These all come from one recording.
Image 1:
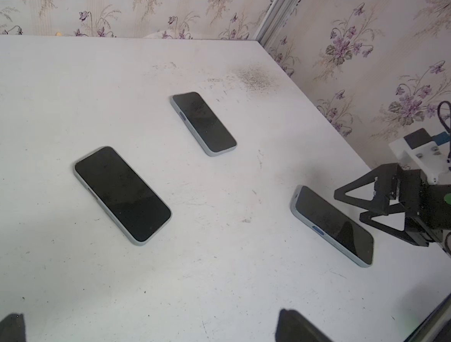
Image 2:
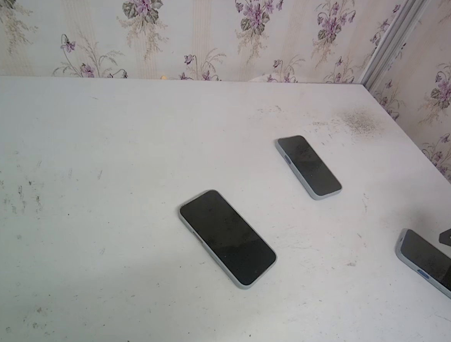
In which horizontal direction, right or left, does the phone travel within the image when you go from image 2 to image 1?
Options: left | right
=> left
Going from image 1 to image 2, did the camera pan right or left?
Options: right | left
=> left
